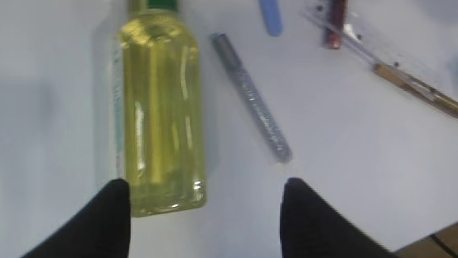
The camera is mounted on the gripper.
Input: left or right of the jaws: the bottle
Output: left
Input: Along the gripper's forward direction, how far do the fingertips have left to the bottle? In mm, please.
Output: 154 mm
